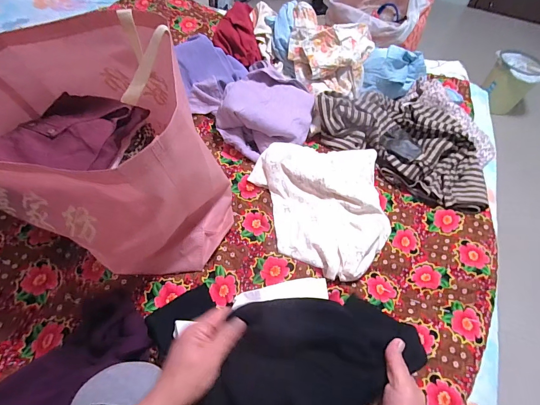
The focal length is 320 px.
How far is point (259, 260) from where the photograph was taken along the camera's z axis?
2.123ft

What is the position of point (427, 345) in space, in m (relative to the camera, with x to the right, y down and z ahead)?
(0.285, 0.259, 0.578)

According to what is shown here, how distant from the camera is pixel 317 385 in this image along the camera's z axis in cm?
34.6

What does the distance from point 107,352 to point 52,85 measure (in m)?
0.502

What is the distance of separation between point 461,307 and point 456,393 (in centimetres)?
15.4

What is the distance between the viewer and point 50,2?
113.5 cm

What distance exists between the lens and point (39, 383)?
48.4 centimetres

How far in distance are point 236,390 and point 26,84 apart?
0.631 metres

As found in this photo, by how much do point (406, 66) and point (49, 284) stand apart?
98.0 centimetres

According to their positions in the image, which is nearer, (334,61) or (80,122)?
(80,122)

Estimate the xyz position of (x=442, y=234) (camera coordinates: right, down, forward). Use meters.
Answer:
(0.388, 0.071, 0.714)

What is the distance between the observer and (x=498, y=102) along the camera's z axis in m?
1.661

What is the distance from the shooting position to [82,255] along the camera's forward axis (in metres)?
0.621

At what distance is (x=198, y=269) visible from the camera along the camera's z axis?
613 mm

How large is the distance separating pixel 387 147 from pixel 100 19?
670 millimetres

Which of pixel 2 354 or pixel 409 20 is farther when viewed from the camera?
pixel 409 20

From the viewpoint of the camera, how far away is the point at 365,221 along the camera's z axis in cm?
66.8

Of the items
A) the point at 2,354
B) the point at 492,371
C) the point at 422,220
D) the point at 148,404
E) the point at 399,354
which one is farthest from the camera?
the point at 422,220

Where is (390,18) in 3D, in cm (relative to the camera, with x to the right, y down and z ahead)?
(63.5, -97.4, 167.3)

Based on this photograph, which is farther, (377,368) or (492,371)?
(492,371)

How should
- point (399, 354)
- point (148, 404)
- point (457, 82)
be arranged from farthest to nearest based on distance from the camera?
point (457, 82) > point (399, 354) > point (148, 404)

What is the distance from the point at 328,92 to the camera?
797mm

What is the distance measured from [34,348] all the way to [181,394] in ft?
1.228
